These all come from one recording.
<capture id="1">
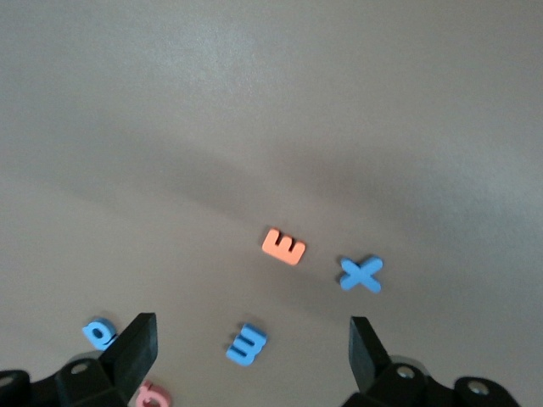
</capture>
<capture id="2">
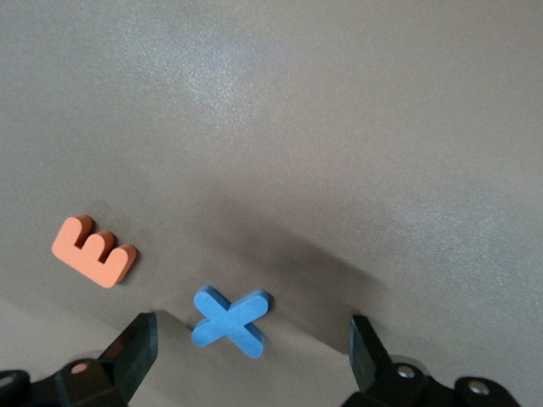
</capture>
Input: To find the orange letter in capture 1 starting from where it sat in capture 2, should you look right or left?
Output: right
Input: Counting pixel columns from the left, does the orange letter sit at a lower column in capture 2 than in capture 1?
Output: yes
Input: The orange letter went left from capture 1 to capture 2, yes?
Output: yes
